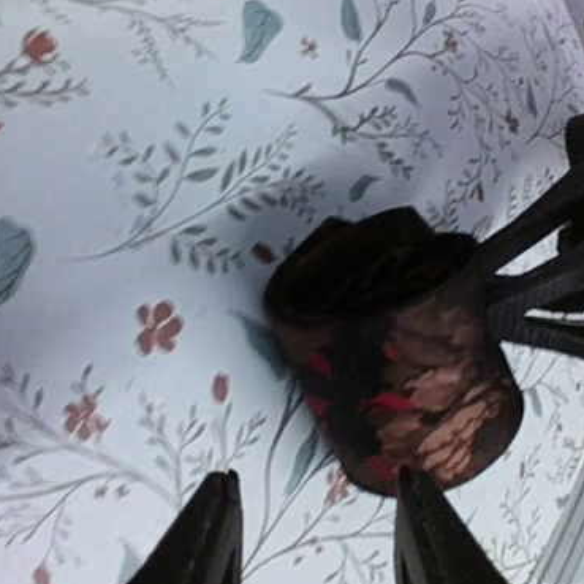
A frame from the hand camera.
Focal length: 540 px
Determine the lateral and vertical displacement of the end effector required to align it with the floral cloth at [70, 171] in the gripper's own frame. No need to be exact. Write numbers in words. Seven centimetres to the left / four centimetres up.
how far ahead of the gripper tips is the floral cloth at [70, 171] along its axis
No need to be exact. Write numbers in words. Eight centimetres.
